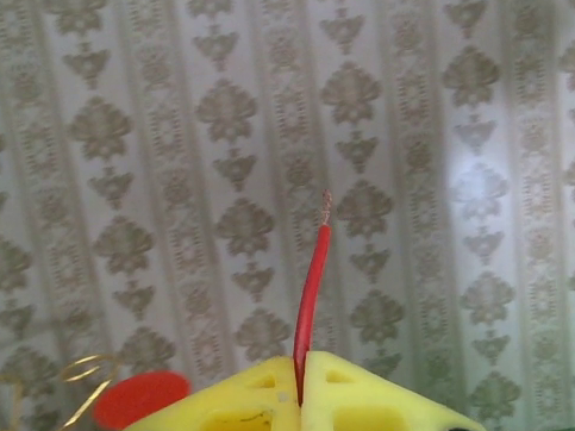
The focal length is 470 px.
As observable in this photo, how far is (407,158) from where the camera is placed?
538 millimetres

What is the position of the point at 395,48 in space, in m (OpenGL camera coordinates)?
(0.122, 0.188, -0.516)

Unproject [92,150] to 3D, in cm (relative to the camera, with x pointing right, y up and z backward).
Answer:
(-21.8, 7.3, -51.7)

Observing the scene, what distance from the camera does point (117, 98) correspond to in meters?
0.51

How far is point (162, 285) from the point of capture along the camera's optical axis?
1.797 ft

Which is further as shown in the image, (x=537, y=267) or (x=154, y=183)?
(x=537, y=267)

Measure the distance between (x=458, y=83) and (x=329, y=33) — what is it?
160 mm

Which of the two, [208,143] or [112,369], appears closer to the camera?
[208,143]

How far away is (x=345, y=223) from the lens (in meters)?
0.55

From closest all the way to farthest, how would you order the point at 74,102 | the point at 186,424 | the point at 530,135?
the point at 186,424 → the point at 74,102 → the point at 530,135

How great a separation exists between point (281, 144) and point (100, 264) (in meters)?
0.25

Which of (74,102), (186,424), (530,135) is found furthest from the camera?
(530,135)

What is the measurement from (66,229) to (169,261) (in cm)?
12.2

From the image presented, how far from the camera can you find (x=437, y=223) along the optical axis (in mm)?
553

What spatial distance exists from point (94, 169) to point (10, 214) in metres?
0.11

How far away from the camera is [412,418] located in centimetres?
6.7

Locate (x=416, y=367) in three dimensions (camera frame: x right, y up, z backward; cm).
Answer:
(16.2, -19.1, -58.3)

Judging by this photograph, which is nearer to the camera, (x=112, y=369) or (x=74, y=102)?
(x=74, y=102)

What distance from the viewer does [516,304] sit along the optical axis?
1.890 feet

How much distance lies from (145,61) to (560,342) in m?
0.61

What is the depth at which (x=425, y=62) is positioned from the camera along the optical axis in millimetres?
521

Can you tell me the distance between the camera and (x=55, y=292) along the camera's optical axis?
1.778 ft

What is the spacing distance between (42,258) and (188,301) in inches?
6.85
